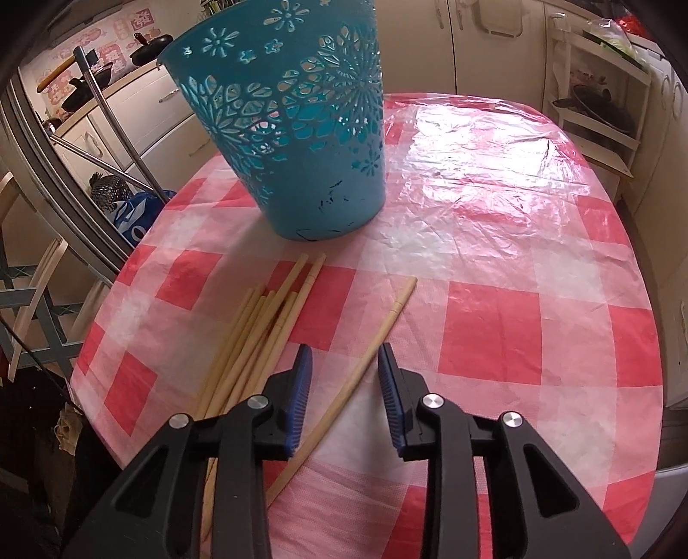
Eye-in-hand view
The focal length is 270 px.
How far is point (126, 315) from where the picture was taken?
18.5cm

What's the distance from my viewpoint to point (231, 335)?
15.4cm

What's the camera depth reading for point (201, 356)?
14.9cm

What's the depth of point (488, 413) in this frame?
9.9cm

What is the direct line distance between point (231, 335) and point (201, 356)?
2.6cm

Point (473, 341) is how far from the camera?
12.1cm

